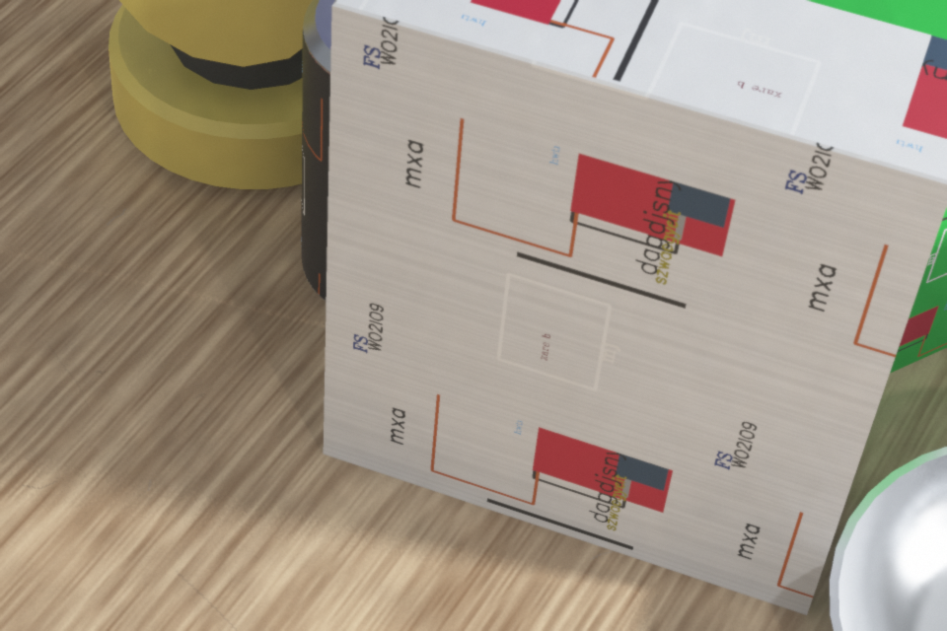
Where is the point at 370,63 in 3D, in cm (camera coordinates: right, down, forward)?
(-2.9, -7.1, 57.4)

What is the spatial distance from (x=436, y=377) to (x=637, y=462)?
7.1cm

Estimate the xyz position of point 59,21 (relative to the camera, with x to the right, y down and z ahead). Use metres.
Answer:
(-0.175, -0.124, 0.859)

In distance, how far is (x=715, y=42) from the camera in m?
0.563

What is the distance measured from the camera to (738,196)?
0.561 metres

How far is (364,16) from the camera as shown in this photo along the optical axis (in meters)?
0.562

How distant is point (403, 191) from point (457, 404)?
93mm

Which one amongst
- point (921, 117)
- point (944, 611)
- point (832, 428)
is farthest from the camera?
point (944, 611)

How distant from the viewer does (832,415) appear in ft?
2.001

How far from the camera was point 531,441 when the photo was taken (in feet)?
2.195

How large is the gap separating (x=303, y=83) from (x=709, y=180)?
19.2 cm

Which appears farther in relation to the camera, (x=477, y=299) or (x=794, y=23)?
(x=477, y=299)

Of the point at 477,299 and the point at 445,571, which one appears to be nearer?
the point at 477,299

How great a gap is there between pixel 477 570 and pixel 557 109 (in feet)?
0.629

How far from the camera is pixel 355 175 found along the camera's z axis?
0.609 m

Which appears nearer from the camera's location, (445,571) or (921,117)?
(921,117)

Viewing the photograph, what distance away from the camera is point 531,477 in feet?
2.240

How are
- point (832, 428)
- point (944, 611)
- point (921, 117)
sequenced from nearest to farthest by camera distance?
point (921, 117), point (832, 428), point (944, 611)

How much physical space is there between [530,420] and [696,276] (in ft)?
0.320

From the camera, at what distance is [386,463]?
0.706 meters

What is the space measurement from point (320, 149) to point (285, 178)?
92 mm

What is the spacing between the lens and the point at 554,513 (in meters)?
0.692

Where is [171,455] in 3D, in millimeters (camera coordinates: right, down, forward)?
(-106, 49, 711)
